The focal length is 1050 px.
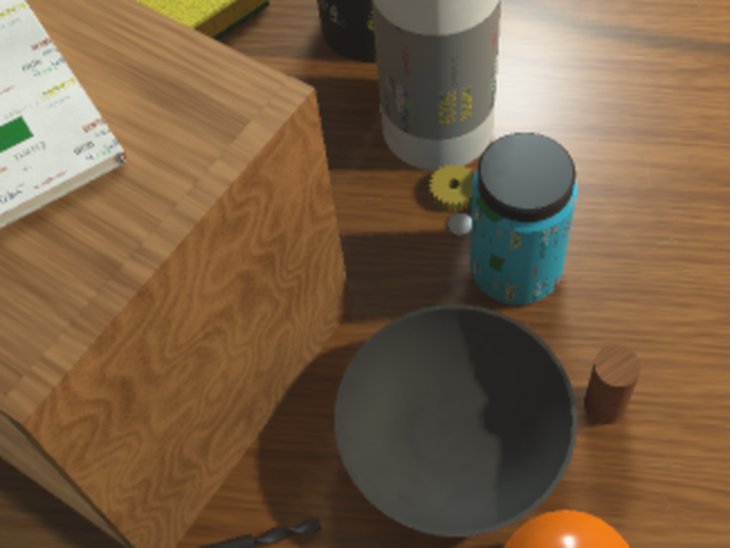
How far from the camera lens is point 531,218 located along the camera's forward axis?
64.4cm

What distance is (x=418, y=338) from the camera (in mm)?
713

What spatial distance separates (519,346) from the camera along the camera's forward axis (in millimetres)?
700

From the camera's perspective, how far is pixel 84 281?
0.491 metres

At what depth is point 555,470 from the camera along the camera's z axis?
2.146ft

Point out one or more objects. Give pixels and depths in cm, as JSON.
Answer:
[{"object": "cylinder", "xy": [612, 382], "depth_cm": 64.5}]

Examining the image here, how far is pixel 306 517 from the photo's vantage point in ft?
2.244
